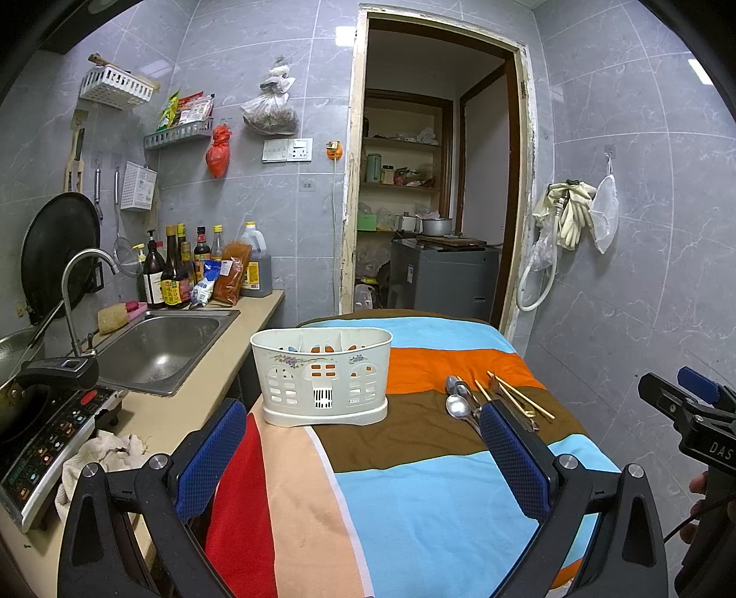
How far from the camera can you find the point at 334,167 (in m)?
0.857

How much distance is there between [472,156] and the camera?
1664 mm

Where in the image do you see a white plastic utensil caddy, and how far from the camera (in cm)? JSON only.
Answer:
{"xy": [322, 375], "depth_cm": 34.7}

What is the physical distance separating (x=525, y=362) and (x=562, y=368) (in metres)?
0.259

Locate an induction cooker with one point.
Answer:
[46, 437]

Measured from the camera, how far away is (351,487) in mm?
279

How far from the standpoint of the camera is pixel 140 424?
1.019ft

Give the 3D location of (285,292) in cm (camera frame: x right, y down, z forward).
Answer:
(-28.2, -10.0, 100.2)

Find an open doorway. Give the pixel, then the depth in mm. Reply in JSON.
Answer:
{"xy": [437, 207], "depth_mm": 2153}

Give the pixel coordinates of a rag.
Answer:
[101, 456]

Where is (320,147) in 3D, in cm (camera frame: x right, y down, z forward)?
(-14.5, -58.5, 82.3)

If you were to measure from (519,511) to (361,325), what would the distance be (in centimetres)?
53.8

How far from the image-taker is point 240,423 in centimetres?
10.1

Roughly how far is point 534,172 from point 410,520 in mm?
1223

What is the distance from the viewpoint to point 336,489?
0.276 m

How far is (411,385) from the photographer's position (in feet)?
1.587

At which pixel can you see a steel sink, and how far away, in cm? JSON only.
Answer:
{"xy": [161, 341], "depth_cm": 72.1}

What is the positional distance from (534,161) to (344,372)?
113.9 centimetres

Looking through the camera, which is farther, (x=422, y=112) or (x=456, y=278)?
(x=422, y=112)

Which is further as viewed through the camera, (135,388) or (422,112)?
(422,112)

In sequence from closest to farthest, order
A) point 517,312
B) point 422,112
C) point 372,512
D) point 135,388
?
point 372,512
point 135,388
point 517,312
point 422,112

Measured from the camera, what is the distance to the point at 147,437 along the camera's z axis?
0.964 ft
